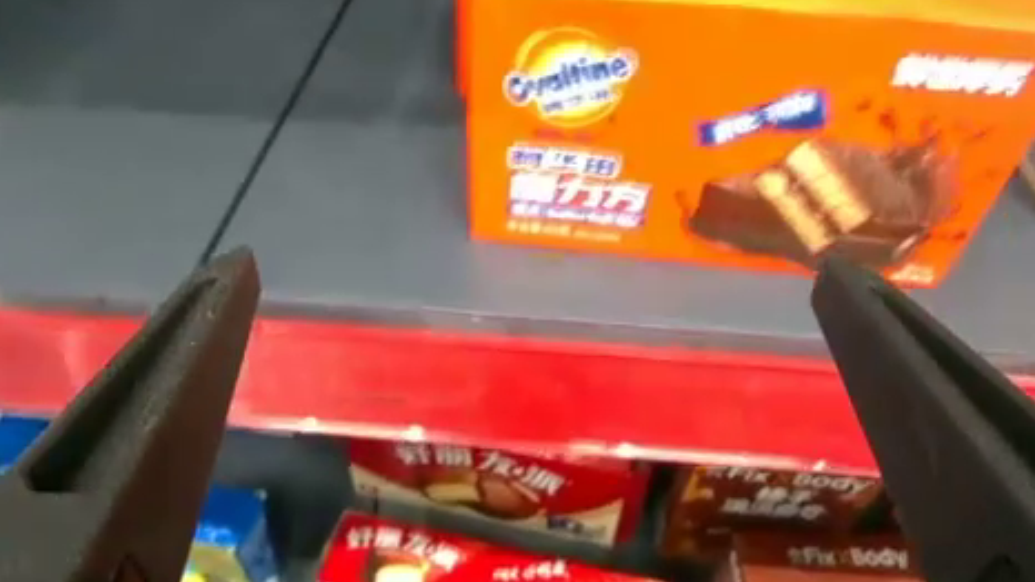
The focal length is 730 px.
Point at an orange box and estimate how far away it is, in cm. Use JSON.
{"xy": [756, 112], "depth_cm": 23.3}
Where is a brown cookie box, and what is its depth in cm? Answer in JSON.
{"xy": [727, 498], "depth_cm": 56.1}
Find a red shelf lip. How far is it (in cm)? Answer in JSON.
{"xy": [534, 394], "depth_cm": 25.8}
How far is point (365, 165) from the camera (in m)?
0.33
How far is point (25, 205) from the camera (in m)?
0.31
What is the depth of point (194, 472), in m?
0.09
